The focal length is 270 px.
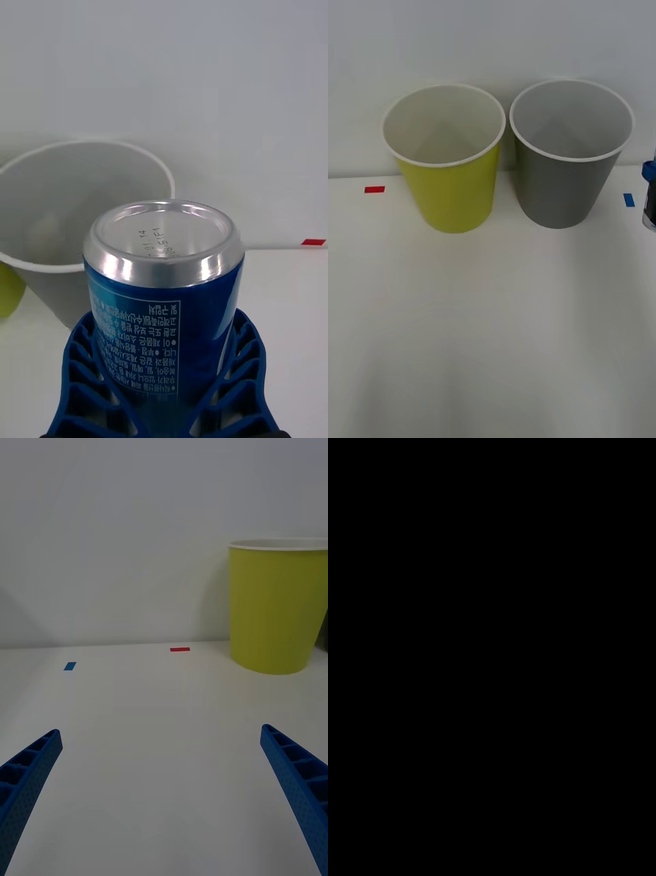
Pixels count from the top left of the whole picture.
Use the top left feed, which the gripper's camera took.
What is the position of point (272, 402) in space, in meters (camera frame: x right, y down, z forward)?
(0.148, 0.240, 0.350)

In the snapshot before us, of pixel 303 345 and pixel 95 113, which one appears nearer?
pixel 95 113

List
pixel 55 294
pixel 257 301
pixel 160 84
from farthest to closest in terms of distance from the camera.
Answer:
pixel 257 301 > pixel 160 84 > pixel 55 294

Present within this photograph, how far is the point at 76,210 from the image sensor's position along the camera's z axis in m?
0.41

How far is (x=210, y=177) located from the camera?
41.2 cm

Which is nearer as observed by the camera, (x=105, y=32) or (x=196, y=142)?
(x=105, y=32)

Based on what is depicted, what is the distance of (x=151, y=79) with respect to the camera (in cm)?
30.8

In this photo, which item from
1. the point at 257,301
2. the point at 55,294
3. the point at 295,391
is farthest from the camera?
the point at 257,301

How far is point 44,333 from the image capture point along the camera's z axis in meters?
0.40

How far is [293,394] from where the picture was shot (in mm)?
357

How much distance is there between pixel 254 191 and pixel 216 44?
0.746 feet

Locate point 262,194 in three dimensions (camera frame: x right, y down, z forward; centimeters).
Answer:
(16.6, -4.4, 44.0)

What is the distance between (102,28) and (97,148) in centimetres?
13.5

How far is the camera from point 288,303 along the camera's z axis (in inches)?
17.72

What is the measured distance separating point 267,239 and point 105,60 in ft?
1.35

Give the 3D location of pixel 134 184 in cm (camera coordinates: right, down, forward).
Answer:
(-3.6, -5.0, 37.6)

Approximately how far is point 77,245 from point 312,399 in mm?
405

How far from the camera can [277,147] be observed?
0.38m

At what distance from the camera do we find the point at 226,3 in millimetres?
259

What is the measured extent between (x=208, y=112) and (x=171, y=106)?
4.8cm

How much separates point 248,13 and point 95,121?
205mm

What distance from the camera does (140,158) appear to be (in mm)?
346

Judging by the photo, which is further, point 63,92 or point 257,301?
point 257,301
